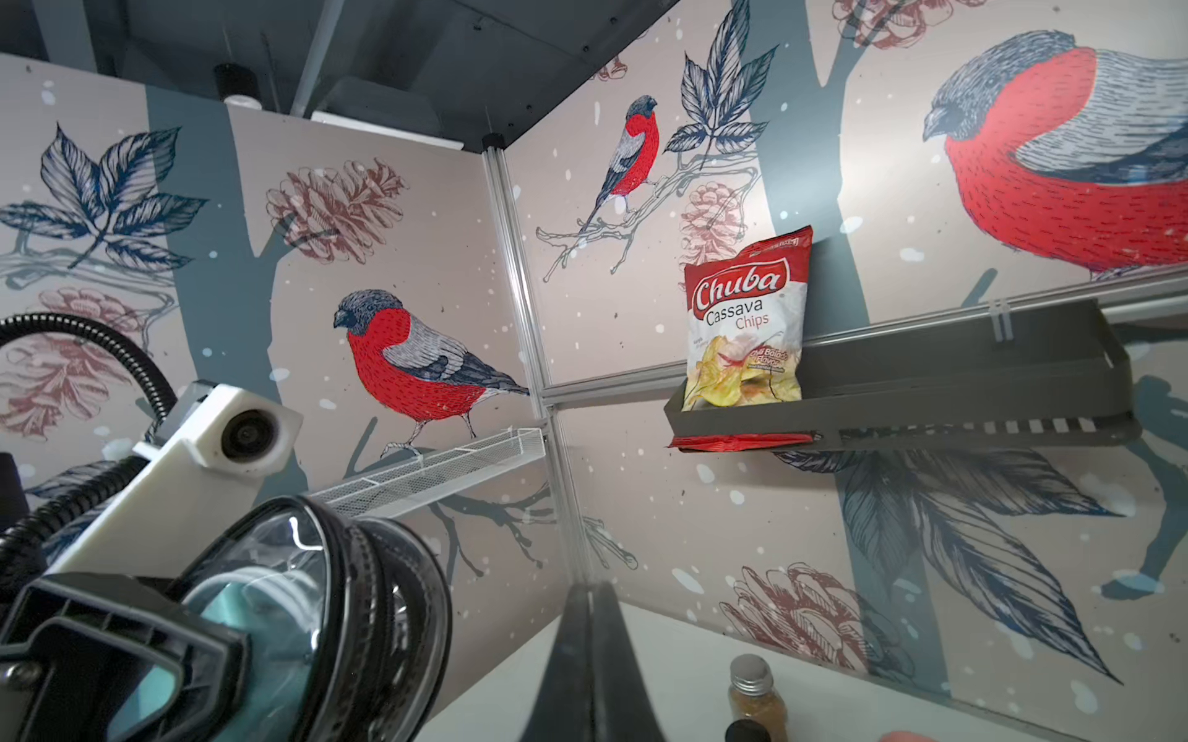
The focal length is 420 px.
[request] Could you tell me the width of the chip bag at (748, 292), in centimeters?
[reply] 15.3 centimeters
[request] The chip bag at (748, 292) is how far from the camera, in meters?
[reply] 0.534 meters
